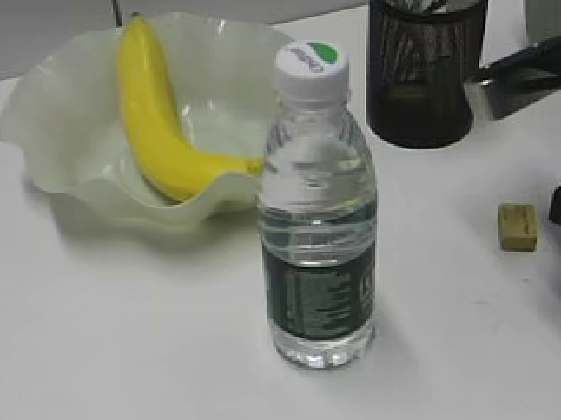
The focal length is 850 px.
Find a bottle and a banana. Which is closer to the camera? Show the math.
Bottle: at (316, 195), depth ≈ 37.0 cm
Banana: at (178, 169), depth ≈ 53.0 cm
Compare the depths: 37.0 < 53.0
Answer: bottle
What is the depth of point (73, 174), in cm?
56.7
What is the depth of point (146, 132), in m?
0.55
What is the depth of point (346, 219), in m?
0.38
